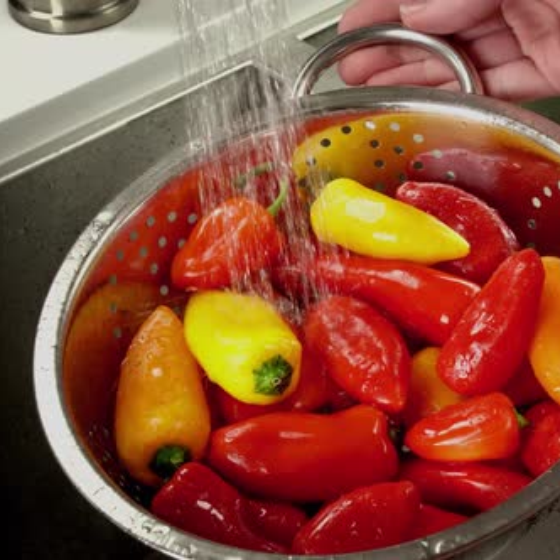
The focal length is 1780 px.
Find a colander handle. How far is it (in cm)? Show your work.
Location: (385, 37)
Edges: (306, 61), (463, 54)
Apparent size = sqrt((463 - 306)**2 + (61 - 54)**2) = 157 px
Real size ~ 6.4 cm
Distance = focal length * real size / apparent size = 1780 * 6.4 / 157 = 72.6 cm
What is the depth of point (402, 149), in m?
0.71
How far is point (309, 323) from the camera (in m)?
0.67
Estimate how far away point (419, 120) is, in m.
0.69
